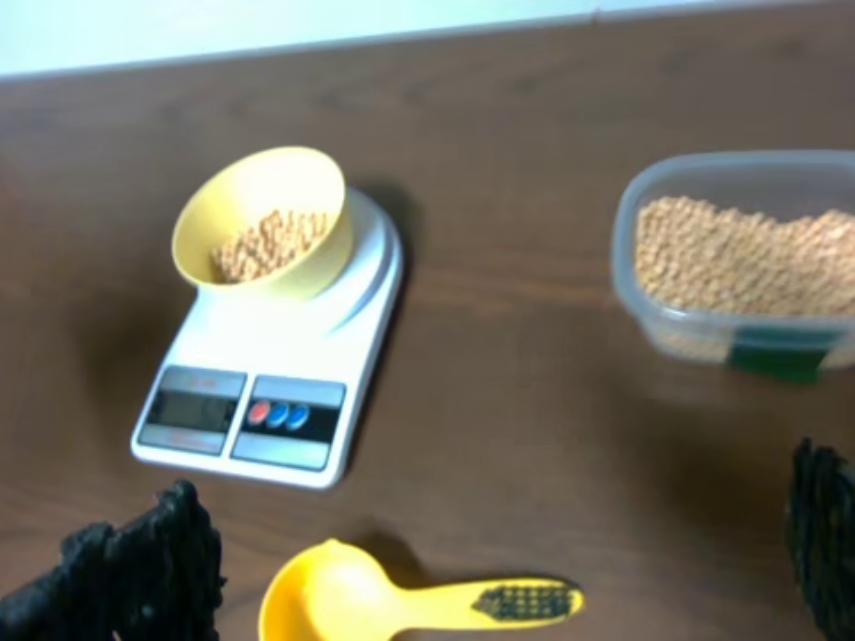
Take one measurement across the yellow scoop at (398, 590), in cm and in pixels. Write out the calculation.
Real span ≈ 15.4 cm
Edge pixels: (268, 590), (578, 590)
Span in the image = 578 − 268 = 310 px
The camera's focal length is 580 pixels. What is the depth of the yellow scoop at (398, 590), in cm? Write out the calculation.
Distance from the camera = focal length × real span / span in the image = 580 × 15.4 / 310 = 28.8 cm
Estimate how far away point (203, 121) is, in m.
0.60
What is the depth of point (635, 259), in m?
0.32
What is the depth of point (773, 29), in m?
0.50
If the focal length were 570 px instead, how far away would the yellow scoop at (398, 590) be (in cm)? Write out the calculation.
Distance from the camera = focal length × real span / span in the image = 570 × 15.4 / 310 = 28.3 cm
